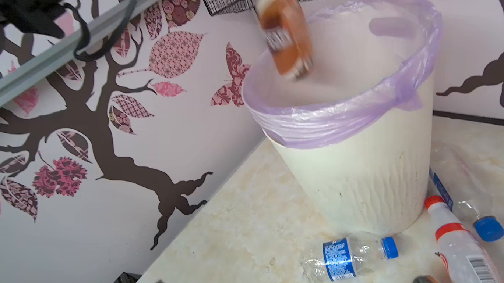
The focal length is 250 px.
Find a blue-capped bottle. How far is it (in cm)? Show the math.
Location: (349, 256)
Opposite edges: (304, 270), (395, 243)
Size in pixels = √((395 - 304)² + (270 - 243)²) = 95 px
True size ≈ 15.1 cm
Distance from the camera = focal length · true size / size in pixels = 250 · 15.1 / 95 = 39.7 cm
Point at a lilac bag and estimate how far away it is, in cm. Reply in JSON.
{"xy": [310, 126], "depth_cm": 25.8}
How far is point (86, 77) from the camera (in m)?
0.513
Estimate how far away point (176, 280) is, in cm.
56.1
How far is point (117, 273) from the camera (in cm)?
64.1
